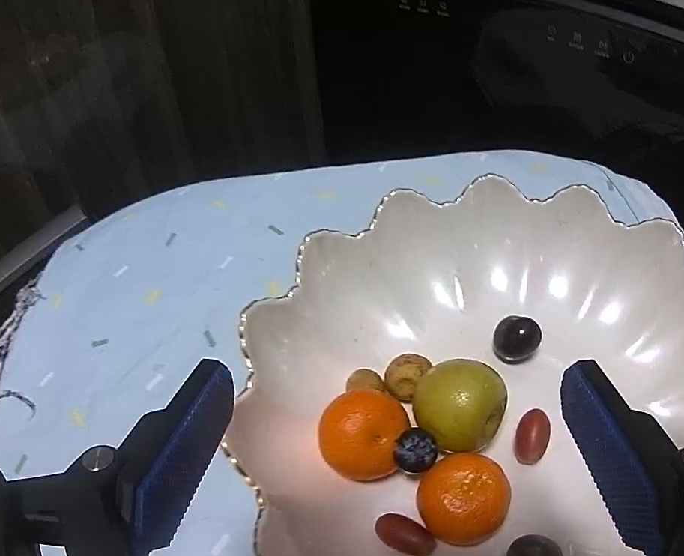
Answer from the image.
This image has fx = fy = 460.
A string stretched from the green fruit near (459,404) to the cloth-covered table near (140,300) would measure 25.0 centimetres.
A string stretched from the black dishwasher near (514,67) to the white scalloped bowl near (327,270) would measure 33.4 centimetres.
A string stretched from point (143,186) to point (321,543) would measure 54.4 centimetres.
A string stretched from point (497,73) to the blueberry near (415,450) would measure 42.0 centimetres.
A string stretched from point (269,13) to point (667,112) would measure 54.4 centimetres.
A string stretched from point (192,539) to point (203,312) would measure 16.0 centimetres.
